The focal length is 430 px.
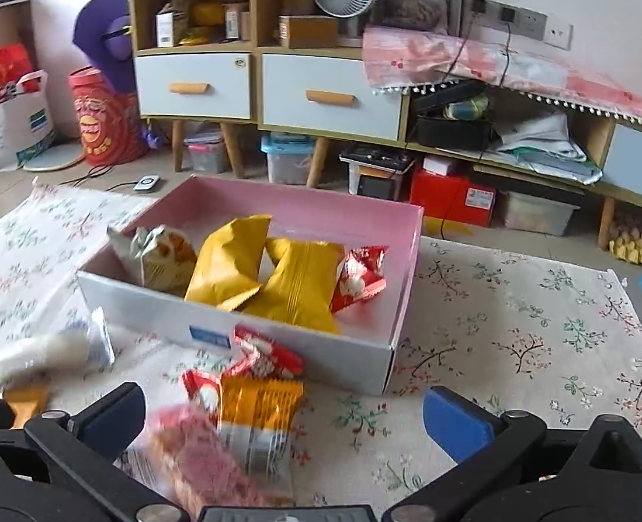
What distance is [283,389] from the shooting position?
25.3 centimetres

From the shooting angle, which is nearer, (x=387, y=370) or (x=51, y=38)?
(x=387, y=370)

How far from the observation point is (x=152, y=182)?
124.3cm

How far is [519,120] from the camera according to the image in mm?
1035

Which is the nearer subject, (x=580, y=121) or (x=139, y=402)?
(x=139, y=402)

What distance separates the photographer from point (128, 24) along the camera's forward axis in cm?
110.0

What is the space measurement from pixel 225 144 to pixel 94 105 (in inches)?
20.11

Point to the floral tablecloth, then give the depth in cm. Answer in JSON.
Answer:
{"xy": [521, 328], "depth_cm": 35.0}

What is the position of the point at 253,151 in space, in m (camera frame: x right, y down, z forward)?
(-0.205, -0.342, 1.310)

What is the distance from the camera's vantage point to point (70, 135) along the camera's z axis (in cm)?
159.7

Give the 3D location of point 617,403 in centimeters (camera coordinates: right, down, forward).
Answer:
(24.5, 11.1, 28.0)

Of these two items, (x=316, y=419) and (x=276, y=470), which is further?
(x=316, y=419)

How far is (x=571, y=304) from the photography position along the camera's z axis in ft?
1.252

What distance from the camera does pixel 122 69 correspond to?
3.888ft

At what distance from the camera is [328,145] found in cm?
118.8

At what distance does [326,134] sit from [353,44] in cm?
26.0

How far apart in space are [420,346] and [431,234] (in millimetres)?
804
